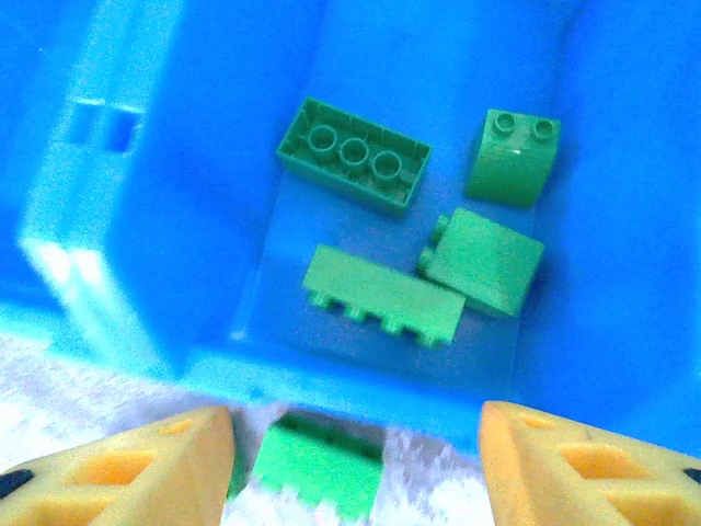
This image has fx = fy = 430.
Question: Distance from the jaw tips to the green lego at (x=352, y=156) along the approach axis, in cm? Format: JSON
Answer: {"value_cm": 13.3}

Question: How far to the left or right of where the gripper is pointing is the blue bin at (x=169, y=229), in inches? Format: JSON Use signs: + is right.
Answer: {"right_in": -2.2}

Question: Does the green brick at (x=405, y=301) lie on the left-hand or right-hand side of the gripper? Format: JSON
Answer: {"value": "right"}

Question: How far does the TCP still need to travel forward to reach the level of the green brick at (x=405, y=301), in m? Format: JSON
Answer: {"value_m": 0.077}

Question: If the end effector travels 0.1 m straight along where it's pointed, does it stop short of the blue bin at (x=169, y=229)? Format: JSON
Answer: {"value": false}

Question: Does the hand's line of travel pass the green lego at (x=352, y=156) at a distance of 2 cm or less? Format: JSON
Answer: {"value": false}

